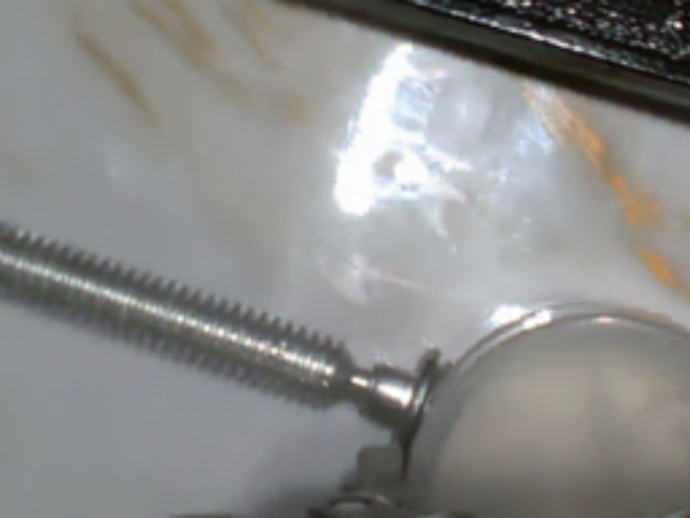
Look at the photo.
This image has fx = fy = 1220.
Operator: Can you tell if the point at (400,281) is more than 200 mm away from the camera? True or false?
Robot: true
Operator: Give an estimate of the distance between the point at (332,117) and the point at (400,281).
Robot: 41 mm
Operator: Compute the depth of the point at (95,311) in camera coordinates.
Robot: 270 mm
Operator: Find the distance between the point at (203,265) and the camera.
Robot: 280 mm
